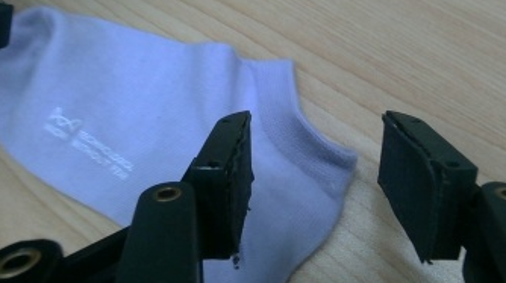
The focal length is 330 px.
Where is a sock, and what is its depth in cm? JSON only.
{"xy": [109, 97], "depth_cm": 14.8}
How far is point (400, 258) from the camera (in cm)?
10.9
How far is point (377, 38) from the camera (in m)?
0.151
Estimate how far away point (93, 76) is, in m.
0.151
